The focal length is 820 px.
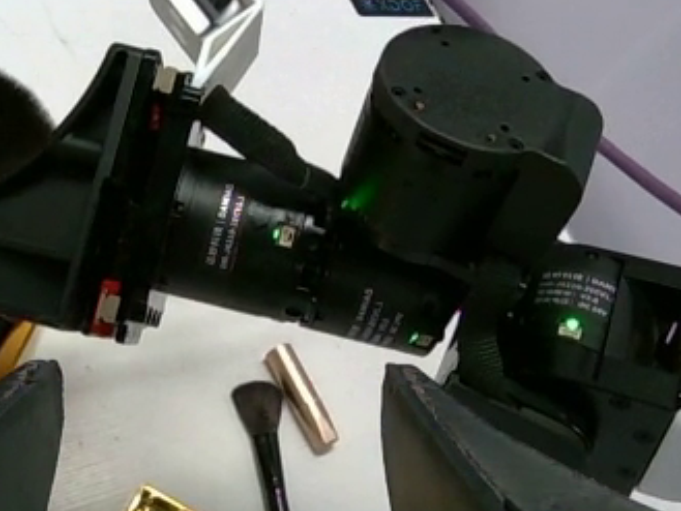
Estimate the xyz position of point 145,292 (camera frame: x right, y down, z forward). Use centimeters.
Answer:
(-6.6, 1.3, 26.9)

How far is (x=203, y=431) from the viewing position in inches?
21.65

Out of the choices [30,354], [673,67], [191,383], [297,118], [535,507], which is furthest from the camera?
[673,67]

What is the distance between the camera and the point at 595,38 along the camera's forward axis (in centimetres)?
85.7

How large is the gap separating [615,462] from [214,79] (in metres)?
0.196

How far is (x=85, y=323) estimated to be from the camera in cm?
26.4

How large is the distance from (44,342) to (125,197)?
1.008 ft

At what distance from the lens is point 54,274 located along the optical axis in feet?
0.833

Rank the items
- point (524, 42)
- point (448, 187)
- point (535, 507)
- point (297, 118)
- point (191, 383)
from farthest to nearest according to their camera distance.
point (524, 42) → point (297, 118) → point (191, 383) → point (448, 187) → point (535, 507)

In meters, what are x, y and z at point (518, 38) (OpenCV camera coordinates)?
(0.193, -0.239, 0.931)

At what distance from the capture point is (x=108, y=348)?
54.7cm

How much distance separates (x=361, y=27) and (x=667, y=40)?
29.3cm

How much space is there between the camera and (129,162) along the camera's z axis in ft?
0.850

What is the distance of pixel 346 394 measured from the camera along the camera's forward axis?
2.041 feet

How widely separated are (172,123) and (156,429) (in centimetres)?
32.1

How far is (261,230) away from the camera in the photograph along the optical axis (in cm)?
27.4

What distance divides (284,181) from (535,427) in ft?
0.377

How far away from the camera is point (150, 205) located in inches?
10.37

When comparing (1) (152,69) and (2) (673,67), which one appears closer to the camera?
(1) (152,69)

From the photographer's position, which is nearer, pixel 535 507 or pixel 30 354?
pixel 535 507

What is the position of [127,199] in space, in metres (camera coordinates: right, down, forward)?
(-0.070, -0.018, 0.260)

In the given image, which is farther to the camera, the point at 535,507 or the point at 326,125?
the point at 326,125

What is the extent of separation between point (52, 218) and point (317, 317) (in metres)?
0.097
